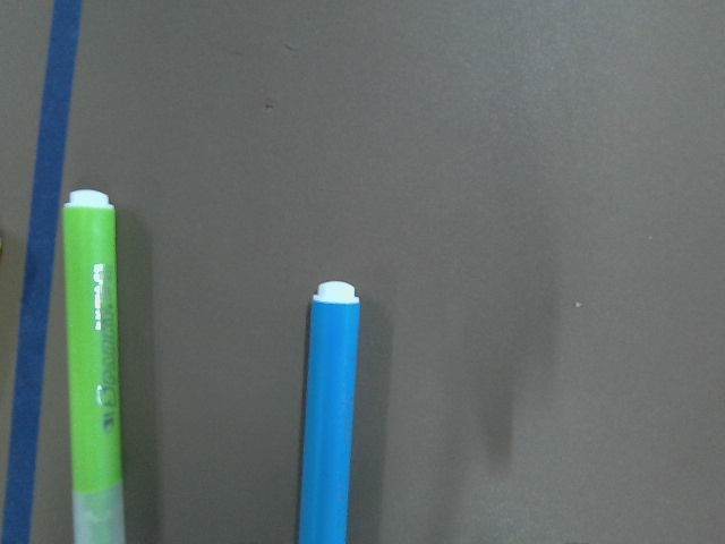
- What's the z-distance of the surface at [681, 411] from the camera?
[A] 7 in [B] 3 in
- [A]
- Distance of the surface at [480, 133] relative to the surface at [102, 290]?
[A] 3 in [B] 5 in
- [B]
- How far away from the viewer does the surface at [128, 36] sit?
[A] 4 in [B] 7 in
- [B]
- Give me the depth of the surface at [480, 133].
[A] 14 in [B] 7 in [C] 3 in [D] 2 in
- [B]
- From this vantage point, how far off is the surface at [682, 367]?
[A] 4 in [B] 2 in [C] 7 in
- [C]
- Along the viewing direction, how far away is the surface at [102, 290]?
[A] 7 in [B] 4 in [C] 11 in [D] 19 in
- [A]
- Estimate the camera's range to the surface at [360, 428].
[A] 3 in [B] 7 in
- [B]
